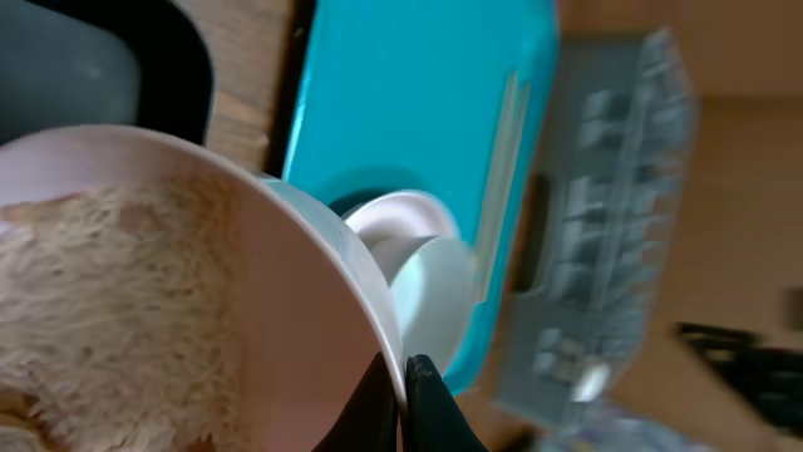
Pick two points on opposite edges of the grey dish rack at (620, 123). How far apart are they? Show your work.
Real span ≈ 46.9 cm
Edge pixels: (552, 427), (639, 35)
Apparent span = √((639 − 552)² + (427 − 35)²) = 402 px
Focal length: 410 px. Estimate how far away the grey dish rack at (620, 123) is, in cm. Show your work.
Distance from the camera = focal length × real span / apparent span = 410 × 46.9 / 402 = 47.8 cm
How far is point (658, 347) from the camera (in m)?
0.95
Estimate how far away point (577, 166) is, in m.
0.48
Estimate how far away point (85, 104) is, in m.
0.15
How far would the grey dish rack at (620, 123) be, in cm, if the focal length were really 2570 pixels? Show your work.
Distance from the camera = focal length × real span / apparent span = 2570 × 46.9 / 402 = 299.8 cm
